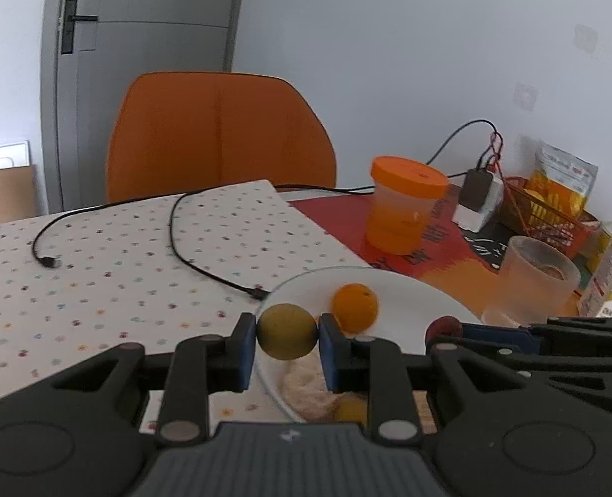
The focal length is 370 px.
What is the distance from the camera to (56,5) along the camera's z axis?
0.932 meters

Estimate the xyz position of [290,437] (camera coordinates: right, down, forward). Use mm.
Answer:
(-3, 33, 59)

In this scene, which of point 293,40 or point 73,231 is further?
point 293,40

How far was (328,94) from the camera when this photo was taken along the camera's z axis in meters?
1.112

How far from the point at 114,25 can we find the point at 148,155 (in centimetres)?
104.4

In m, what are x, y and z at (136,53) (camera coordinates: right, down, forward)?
(-0.690, -0.799, 1.254)

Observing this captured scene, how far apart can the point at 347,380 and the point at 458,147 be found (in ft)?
2.744

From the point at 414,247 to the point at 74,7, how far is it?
1465 mm

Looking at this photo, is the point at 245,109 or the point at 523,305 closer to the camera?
the point at 523,305

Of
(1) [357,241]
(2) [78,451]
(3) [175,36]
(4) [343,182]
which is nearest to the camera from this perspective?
(2) [78,451]

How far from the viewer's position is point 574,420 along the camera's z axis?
0.054m

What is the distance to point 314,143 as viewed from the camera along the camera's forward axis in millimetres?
739

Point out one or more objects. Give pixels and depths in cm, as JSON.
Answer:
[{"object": "small yellow-green round fruit", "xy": [286, 331], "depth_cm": 14.3}, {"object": "orange-lidded jar", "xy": [405, 211], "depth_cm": 42.9}, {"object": "orange chair", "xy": [218, 136], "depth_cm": 68.9}, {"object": "frosted plastic cup", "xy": [535, 285], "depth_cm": 28.4}, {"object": "white plate", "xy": [413, 294], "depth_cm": 33.2}, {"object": "dotted tablecloth", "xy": [44, 290], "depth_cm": 27.6}]

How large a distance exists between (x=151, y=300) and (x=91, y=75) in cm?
135.2

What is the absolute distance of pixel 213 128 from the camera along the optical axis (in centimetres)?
67.5

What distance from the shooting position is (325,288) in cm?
31.9

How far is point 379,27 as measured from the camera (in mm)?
887

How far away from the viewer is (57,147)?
4.061 ft
